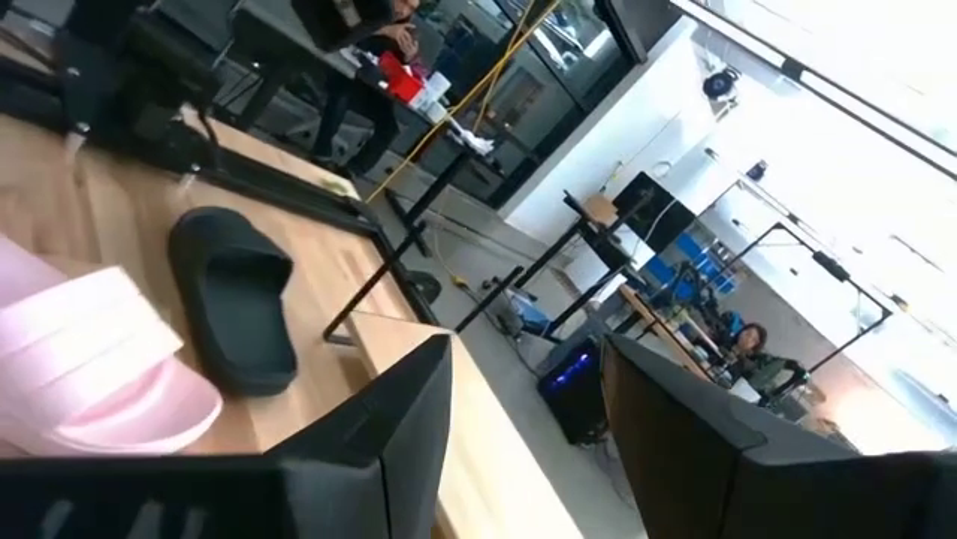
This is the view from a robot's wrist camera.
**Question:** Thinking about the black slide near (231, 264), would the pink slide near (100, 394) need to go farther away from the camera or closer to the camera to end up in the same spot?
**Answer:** Farther.

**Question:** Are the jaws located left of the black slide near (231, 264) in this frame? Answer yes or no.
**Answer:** No.

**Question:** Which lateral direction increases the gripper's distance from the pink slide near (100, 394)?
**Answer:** Right.

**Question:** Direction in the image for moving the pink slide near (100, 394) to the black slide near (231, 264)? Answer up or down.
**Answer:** Up.

